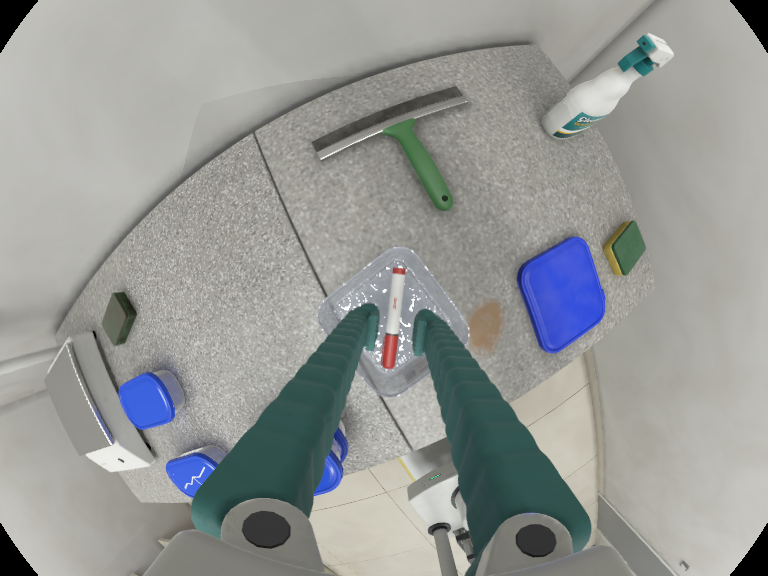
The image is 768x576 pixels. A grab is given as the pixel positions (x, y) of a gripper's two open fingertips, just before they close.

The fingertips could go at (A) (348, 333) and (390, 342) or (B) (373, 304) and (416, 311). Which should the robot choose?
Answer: B

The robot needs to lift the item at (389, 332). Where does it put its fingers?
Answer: [[379, 316], [407, 319]]

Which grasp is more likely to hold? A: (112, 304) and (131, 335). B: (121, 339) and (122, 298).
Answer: A

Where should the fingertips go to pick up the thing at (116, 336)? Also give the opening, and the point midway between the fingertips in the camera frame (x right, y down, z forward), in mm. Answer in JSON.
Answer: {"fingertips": [[119, 287], [139, 318]], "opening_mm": 88, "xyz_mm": [-490, 28, 356]}

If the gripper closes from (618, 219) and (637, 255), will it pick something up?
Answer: Yes

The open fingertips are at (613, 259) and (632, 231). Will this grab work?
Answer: No

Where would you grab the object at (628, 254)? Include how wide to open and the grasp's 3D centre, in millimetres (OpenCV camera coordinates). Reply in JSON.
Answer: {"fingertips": [[603, 240], [616, 280]], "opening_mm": 79, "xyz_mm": [400, -48, 360]}

